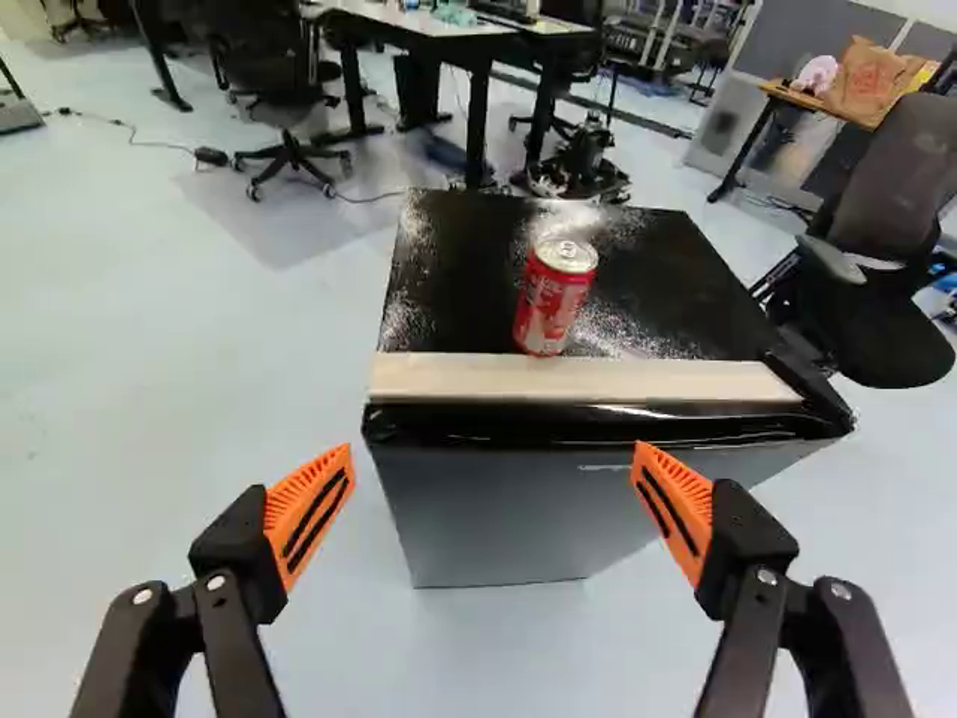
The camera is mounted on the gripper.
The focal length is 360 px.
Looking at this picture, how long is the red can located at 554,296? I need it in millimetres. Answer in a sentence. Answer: Lengthwise, the red can located at 554,296 comes in at around 107 millimetres.
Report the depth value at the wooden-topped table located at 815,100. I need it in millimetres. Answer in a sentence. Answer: From where the picture was taken, the wooden-topped table located at 815,100 is about 2034 millimetres away.
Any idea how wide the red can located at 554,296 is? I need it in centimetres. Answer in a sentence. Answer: The width across the red can located at 554,296 works out to 6 centimetres.
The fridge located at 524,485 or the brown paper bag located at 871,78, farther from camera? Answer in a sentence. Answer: Looking at the fridge located at 524,485 and the brown paper bag located at 871,78, the one further back is the brown paper bag.
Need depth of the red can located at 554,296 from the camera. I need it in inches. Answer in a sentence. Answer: The red can located at 554,296 is at a depth of 12 inches.
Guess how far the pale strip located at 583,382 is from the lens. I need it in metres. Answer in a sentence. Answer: From the viewpoint of this photo, the pale strip located at 583,382 is 0.34 metres away.
